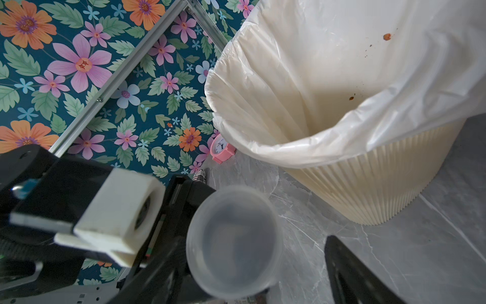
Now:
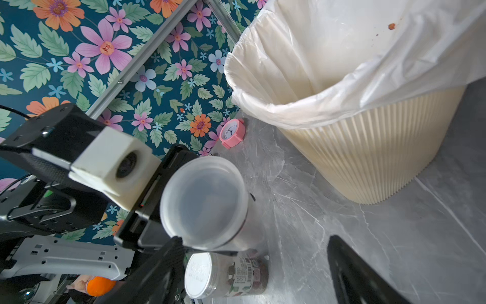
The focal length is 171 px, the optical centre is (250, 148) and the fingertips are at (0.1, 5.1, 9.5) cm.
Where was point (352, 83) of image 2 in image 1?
[356, 126]
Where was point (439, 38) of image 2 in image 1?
[469, 64]
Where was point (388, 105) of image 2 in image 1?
[397, 141]
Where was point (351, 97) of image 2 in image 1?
[354, 141]
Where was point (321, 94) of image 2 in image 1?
[316, 137]
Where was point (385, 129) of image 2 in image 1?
[392, 161]
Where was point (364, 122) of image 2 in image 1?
[369, 158]
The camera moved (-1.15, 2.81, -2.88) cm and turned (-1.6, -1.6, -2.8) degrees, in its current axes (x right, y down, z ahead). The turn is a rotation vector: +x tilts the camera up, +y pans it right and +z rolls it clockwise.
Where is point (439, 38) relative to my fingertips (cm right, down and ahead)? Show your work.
Match in image 1: (469, 64)
Lens distortion: small
Without the rotation = (469, 64) rotated by (1.6, 1.6, 2.8) degrees = (490, 66)
Disparity in x = 490 − 439 = 51 px
Pixels from centre = 490 − 250 = 240 px
Depth = (focal length × move right − pixels from centre × move ahead) ÷ disparity = (171 × (-1.15) − 240 × (-2.88)) ÷ 51 = (-196.65 − (-691.2)) ÷ 51 = 494.55 ÷ 51 = 9.7 cm
Right of the camera ≈ 10.8 cm
Down from the camera ≈ -5.9 cm
Offset = (right, down, depth) − fingertips = (10.8, -5.9, 9.7) − (0.1, 5.1, 9.5) = (10.7, -11.0, 0.2) cm
Between the fingers? no
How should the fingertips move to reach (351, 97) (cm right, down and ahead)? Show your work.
Match in image 1: (354, 141)
Lens distortion: small
Without the rotation = (354, 141) rotated by (1.6, 1.6, 2.8) degrees = (361, 141)
Disparity in y = 141 − 97 = 44 px
Pixels from centre = 141 − 148 = -7 px
Depth = (focal length × move down − pixels from centre × move ahead) ÷ disparity = (171 × 2.81 − (-7) × (-2.88)) ÷ 44 = (480.51 − 20.16) ÷ 44 = 460.35 ÷ 44 = 10.5 cm
Right of the camera ≈ 6.2 cm
Down from the camera ≈ -2.9 cm
Offset = (right, down, depth) − fingertips = (6.2, -2.9, 10.5) − (0.1, 5.1, 9.5) = (6.1, -8.0, 1.0) cm
Between the fingers? no
